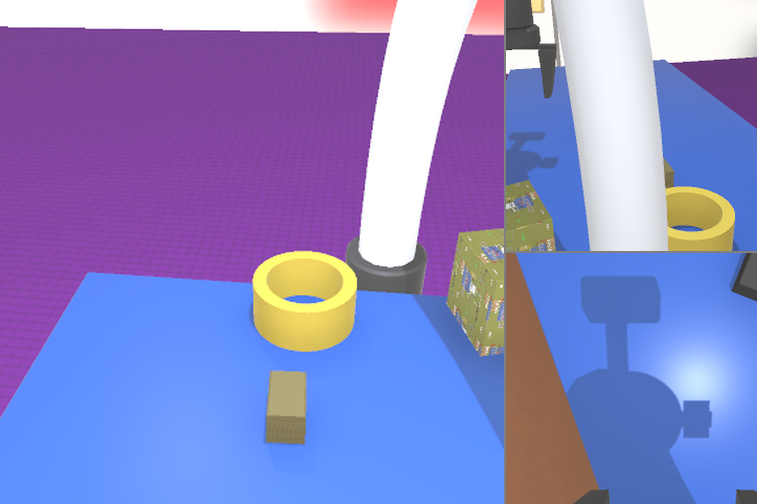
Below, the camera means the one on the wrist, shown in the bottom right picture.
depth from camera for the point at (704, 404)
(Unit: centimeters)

approx. 22.9 cm

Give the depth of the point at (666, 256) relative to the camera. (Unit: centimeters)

approx. 22.5 cm

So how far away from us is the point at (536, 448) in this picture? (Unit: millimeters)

approx. 572 mm

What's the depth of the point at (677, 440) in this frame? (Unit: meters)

approx. 0.236 m

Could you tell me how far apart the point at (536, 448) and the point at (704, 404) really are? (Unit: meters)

approx. 0.463 m

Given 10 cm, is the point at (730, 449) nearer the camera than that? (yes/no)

no

